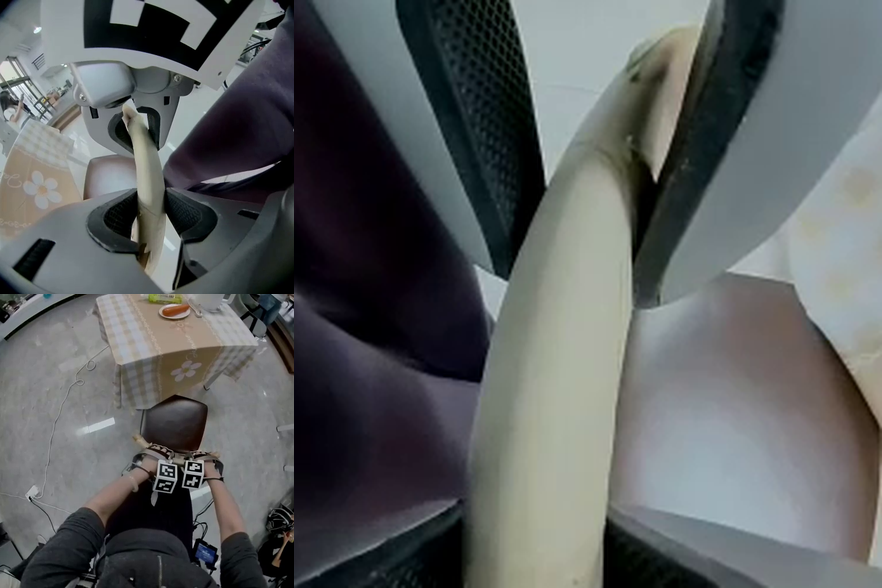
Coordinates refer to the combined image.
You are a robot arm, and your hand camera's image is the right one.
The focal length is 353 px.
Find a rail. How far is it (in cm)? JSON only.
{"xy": [552, 419], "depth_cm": 7.3}
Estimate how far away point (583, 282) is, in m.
0.081
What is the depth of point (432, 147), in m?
0.077
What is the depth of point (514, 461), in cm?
7.2
